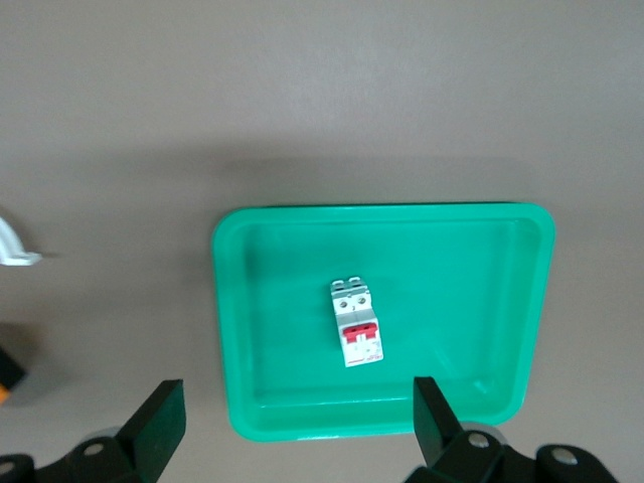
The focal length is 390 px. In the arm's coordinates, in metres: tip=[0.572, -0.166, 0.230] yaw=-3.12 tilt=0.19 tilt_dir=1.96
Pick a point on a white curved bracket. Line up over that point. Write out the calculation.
White curved bracket: pixel (14, 256)
Where the gripper would land: (294, 235)
Gap right in the picture ≈ -0.258 m
Gap up in the picture ≈ -0.009 m
Picture right, in the arm's axes = (cos(yaw), sin(yaw)) = (cos(-3.12), sin(-3.12)) = (-1.000, -0.022)
Picture up, in the arm's axes = (-sin(yaw), cos(yaw)) = (0.022, -1.000)
Move = gap right × picture right + gap up × picture up = -0.258 × (-1.000, -0.022) + (-0.009) × (0.022, -1.000) = (0.258, 0.015) m
New position = tip + move = (0.572, -0.166) + (0.258, 0.015) = (0.830, -0.151) m
Length of the move = √(0.258² + 0.015²) = 0.258 m
Lined up to begin with (within 0.02 m)? 0.258 ≥ 0.02, so no
